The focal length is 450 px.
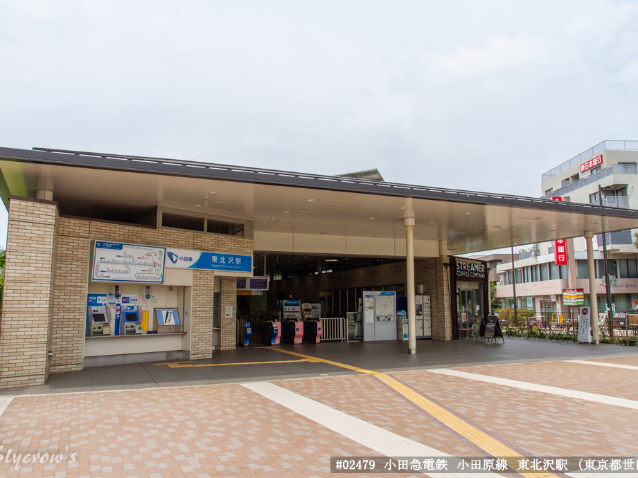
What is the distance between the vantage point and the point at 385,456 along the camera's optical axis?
464cm

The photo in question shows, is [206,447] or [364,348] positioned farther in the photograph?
[364,348]

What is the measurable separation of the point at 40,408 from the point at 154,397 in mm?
1558

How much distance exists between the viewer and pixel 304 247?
17.1 meters

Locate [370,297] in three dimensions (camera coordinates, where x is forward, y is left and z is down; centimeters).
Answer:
(1844, -209, 240)

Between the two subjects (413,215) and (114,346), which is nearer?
(114,346)

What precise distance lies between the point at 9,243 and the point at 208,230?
5.62 metres

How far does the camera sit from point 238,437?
5.30m

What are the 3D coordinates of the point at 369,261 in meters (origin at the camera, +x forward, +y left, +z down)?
(21.74, -2.44, 1.10)

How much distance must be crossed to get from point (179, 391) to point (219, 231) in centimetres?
652

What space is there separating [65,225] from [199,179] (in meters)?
3.42

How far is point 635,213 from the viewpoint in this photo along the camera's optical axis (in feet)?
46.2

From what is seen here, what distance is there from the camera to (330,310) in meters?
24.5

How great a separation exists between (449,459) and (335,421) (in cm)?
180

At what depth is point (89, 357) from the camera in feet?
34.8

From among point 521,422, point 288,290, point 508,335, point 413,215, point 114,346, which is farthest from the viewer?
point 288,290

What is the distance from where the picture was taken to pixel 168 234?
1213 centimetres

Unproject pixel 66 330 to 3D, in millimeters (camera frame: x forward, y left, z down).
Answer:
(10085, 5516, 2003)

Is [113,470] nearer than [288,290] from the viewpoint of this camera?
Yes

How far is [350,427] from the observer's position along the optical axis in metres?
5.73

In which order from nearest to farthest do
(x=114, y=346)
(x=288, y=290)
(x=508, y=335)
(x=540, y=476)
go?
(x=540, y=476)
(x=114, y=346)
(x=508, y=335)
(x=288, y=290)

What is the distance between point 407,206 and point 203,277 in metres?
5.98

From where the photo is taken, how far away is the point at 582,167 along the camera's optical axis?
4442 cm
